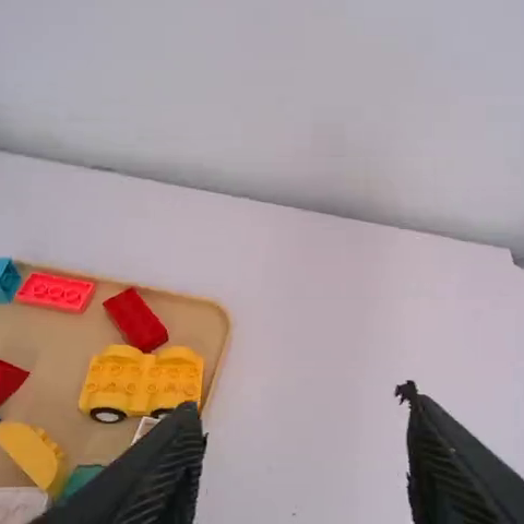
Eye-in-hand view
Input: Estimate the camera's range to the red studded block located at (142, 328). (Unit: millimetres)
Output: Its depth is about 390 mm.
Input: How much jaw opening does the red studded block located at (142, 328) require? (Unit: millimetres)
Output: Just about 32 mm.
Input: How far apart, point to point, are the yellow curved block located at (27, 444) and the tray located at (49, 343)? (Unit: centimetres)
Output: Around 10.9 cm, point to point.
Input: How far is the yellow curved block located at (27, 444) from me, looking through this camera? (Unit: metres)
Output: The depth is 0.303 m.
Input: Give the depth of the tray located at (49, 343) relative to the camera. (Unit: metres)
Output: I'd estimate 0.389 m.
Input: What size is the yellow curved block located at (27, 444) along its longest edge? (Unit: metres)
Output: It comes to about 0.062 m.
